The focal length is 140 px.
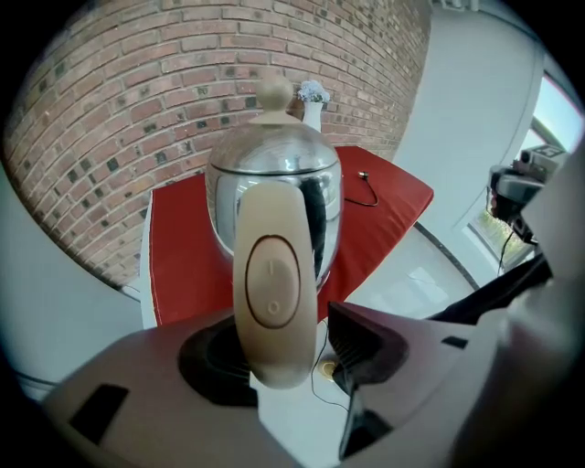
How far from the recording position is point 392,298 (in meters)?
0.907

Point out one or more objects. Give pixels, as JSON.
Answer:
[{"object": "lid knob", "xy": [275, 94]}]

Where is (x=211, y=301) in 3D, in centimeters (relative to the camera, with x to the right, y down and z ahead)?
(-13.4, 10.9, 19.1)

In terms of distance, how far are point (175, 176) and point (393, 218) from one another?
76.9 centimetres

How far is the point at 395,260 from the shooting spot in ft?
3.659

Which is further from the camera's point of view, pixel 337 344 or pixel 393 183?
pixel 393 183

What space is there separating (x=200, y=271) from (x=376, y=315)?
26.9 centimetres

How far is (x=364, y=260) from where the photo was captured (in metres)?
0.261

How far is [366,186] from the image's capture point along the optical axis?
0.459 meters

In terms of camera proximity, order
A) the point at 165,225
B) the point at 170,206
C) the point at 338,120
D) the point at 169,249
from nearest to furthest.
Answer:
the point at 169,249, the point at 165,225, the point at 170,206, the point at 338,120

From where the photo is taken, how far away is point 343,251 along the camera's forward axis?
0.270 metres

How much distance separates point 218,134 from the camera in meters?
0.410

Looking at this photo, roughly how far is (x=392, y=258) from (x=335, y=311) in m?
1.387

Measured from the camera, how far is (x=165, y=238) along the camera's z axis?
25.8 centimetres

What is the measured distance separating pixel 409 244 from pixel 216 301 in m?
1.728

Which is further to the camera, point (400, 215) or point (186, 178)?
point (186, 178)

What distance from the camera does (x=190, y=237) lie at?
0.267m

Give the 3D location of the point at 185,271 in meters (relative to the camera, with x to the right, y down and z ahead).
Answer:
(-0.206, 0.072, 0.216)
